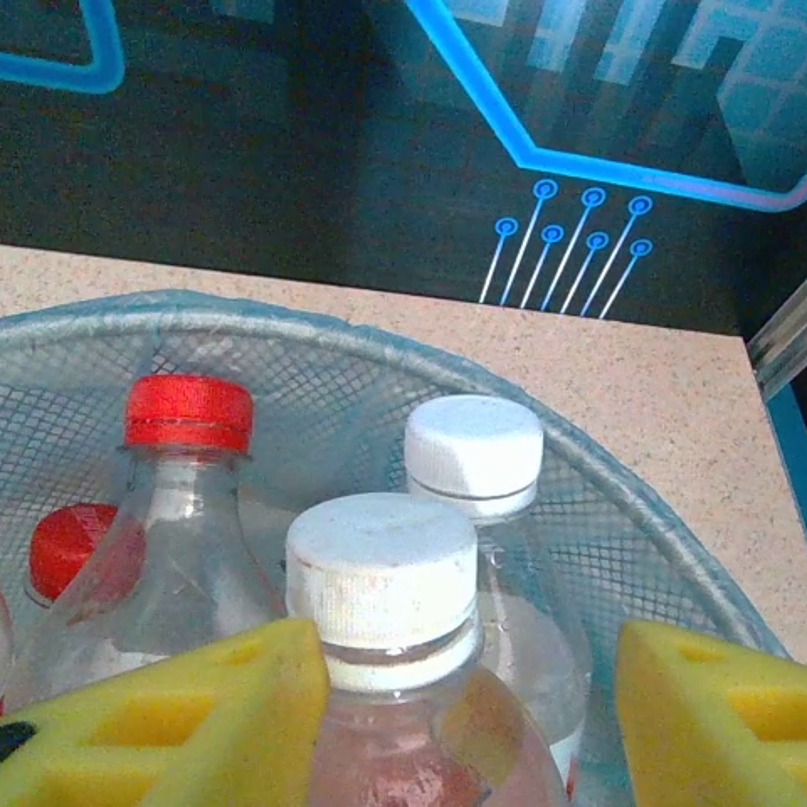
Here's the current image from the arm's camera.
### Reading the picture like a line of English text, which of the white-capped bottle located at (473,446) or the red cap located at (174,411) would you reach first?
the red cap

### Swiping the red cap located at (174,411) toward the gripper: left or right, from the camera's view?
right

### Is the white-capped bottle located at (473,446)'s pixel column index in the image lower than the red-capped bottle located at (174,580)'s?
no

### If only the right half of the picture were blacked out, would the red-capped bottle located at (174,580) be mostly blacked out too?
no

